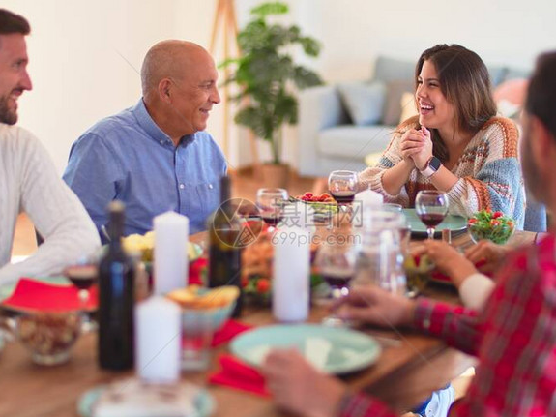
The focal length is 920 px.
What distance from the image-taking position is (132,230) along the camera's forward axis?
278 centimetres

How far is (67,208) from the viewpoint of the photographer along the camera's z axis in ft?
7.08

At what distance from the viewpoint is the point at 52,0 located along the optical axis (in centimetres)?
580

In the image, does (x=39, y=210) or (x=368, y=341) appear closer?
(x=368, y=341)

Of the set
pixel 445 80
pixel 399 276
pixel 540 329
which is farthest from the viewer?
pixel 445 80

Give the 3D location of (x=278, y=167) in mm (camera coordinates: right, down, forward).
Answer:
(0, -310, 7057)

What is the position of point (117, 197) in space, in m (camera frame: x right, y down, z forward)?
(-0.49, -0.03, 2.83)

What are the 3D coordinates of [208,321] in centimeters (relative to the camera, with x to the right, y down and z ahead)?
(-11, 17, 139)

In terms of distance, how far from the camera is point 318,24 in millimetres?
7404

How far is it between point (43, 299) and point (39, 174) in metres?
0.53

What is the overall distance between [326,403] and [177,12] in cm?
619

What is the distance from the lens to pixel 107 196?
9.14 ft

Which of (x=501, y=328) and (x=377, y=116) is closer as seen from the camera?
(x=501, y=328)

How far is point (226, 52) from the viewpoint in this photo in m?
7.13

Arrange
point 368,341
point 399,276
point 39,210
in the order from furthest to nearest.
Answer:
point 39,210
point 399,276
point 368,341

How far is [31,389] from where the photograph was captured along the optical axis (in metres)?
1.31

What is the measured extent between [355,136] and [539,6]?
5.24 ft

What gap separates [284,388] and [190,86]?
1772mm

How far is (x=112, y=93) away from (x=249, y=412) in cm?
541

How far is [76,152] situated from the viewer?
111 inches

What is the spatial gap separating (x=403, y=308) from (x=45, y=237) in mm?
917

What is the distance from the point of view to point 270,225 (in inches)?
90.7

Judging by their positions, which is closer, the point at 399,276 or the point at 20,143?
the point at 399,276
